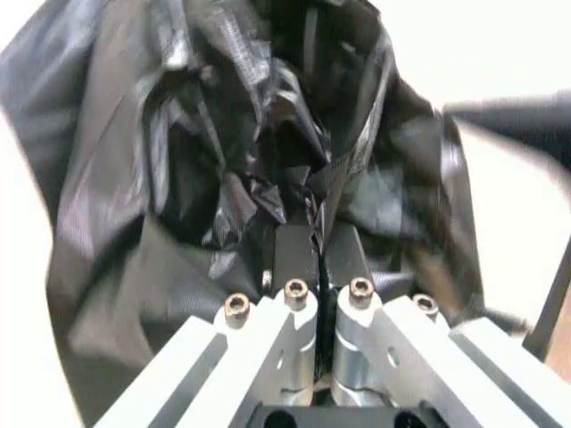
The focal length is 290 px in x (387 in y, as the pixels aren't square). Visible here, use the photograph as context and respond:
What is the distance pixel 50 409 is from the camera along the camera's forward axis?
23.8 cm

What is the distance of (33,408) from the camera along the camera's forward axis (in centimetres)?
23.4
